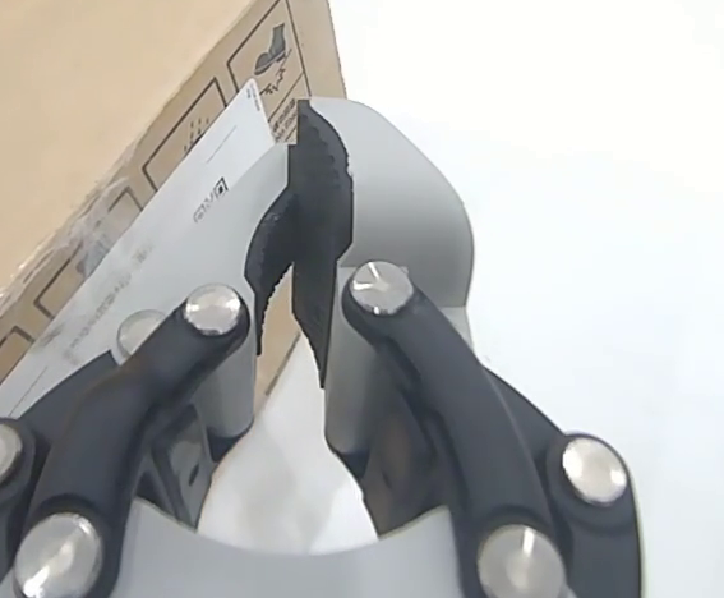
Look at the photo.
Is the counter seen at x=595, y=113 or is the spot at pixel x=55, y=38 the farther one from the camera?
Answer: the counter seen at x=595, y=113
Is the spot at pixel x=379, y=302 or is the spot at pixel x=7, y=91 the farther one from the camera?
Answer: the spot at pixel x=7, y=91
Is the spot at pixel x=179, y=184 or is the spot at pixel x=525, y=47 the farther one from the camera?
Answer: the spot at pixel x=525, y=47
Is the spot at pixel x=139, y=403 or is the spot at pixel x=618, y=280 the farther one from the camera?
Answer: the spot at pixel x=618, y=280
